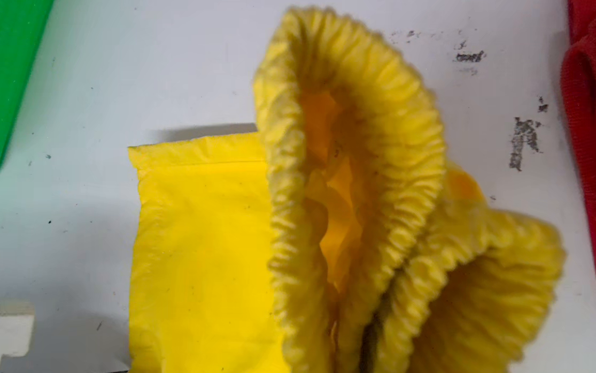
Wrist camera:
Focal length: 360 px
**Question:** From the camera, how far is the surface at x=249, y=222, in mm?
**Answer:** Somewhere near 353 mm.

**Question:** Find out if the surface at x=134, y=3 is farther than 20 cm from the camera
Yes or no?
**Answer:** yes

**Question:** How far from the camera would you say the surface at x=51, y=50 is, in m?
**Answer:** Maybe 0.503 m.

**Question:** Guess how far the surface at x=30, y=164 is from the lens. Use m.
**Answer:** About 0.464 m.

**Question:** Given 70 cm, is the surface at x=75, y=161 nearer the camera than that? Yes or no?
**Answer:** yes

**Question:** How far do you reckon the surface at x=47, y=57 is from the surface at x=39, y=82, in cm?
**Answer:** Close to 3.0 cm.

